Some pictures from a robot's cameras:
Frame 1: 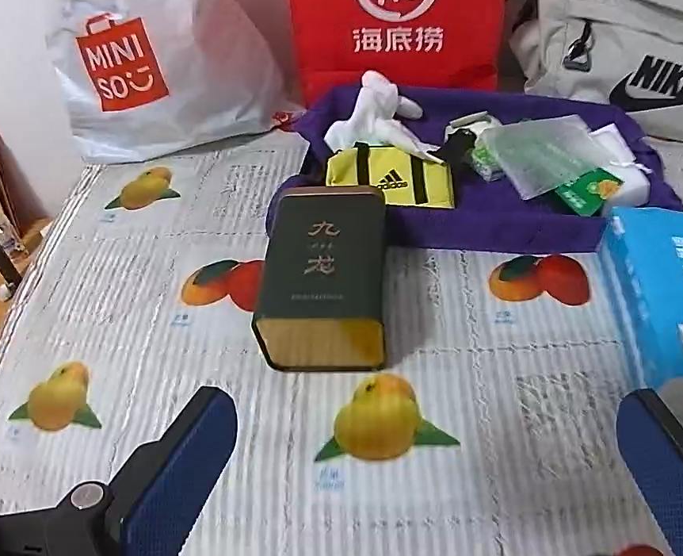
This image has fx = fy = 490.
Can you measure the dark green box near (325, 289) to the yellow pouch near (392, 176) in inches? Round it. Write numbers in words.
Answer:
Six inches
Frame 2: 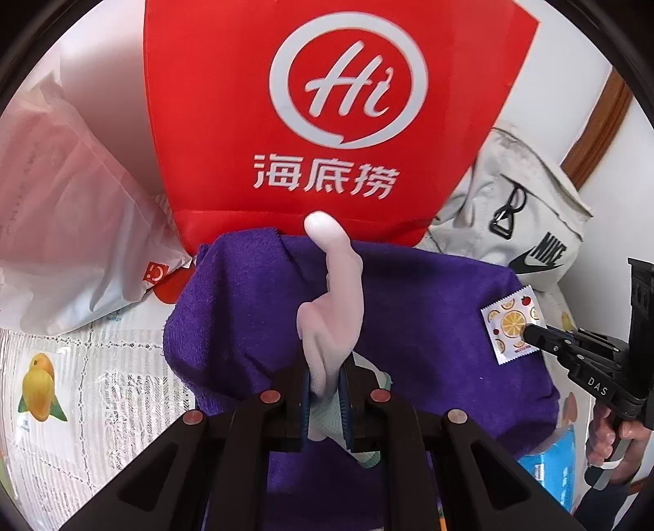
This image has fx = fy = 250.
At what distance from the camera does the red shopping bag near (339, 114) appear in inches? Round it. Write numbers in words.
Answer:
Five inches
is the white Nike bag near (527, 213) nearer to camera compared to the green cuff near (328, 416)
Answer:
No
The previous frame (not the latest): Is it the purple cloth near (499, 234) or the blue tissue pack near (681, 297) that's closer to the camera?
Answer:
The blue tissue pack
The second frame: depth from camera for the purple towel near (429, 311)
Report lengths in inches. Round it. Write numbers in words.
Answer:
Nine inches
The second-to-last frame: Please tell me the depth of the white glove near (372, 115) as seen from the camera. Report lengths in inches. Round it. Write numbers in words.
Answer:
Eighteen inches
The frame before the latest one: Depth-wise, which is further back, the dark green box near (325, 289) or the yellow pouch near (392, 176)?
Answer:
The yellow pouch
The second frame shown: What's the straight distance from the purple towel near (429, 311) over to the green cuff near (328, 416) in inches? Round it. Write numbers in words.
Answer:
Six inches
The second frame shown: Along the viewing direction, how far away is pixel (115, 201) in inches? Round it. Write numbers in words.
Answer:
Five inches
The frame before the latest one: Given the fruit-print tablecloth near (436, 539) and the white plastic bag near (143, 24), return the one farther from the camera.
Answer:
The white plastic bag
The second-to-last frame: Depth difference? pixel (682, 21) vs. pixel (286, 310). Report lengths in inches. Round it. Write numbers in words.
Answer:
Five inches
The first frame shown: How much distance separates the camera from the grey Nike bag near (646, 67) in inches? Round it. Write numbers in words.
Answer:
Seventeen inches
